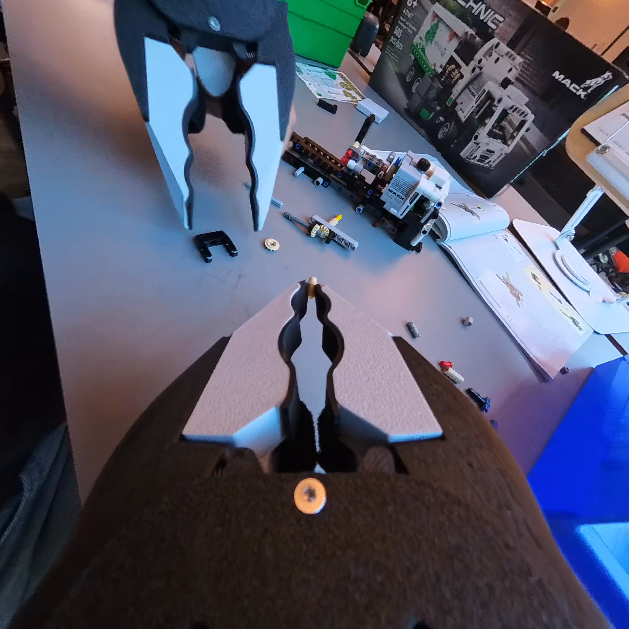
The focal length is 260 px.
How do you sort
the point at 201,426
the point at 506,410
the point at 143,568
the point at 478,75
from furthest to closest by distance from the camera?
the point at 478,75 → the point at 506,410 → the point at 201,426 → the point at 143,568

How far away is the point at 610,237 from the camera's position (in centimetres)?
109.0

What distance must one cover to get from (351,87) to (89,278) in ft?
1.899

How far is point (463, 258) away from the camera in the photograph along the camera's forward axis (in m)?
0.332

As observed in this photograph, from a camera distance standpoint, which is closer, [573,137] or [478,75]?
[573,137]

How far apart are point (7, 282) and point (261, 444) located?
0.179 metres

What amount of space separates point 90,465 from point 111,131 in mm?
263

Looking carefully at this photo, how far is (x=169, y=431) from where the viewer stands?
0.065 meters

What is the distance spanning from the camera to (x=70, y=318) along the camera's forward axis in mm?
149

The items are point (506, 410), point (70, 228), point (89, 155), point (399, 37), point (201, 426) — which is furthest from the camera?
point (399, 37)

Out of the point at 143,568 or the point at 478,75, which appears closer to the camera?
the point at 143,568

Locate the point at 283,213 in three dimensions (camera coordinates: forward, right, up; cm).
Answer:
(25.9, -3.0, 9.9)

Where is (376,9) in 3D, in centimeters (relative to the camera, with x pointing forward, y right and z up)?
(318.7, 75.4, 369.0)

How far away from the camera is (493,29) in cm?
39.6

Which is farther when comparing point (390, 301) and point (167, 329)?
point (390, 301)

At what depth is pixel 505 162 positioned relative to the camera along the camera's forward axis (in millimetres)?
446

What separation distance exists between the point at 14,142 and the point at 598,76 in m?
1.657

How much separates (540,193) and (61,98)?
60.66 inches

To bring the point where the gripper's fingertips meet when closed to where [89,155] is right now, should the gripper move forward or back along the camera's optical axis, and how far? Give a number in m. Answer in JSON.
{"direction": "forward", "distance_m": 0.057}

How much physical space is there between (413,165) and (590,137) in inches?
11.67

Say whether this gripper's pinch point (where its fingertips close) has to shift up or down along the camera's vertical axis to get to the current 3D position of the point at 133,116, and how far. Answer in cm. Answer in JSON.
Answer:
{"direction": "up", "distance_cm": 17.2}

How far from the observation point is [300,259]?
0.781 ft

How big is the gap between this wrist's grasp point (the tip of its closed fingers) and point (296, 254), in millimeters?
97

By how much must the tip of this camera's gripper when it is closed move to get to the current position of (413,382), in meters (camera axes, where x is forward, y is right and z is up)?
(-0.075, 0.030, -0.035)

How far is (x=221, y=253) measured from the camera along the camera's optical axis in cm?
21.0

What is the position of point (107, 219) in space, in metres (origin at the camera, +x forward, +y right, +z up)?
(0.188, -0.147, 0.068)

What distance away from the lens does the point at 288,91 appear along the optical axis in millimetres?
178
